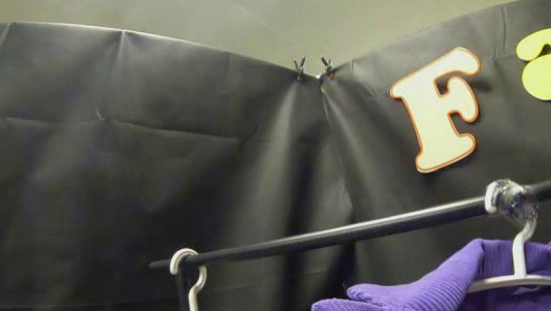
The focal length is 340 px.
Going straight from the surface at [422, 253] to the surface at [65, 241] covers 0.772 m.
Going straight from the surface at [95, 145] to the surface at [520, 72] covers 0.993 m.
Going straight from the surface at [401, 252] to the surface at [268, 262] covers 0.336 m.
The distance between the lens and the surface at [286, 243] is 0.312 m.
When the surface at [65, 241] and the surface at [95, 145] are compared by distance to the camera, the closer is the surface at [65, 241].
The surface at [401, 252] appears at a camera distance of 0.743 m.
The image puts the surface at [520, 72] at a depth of 0.646 m.
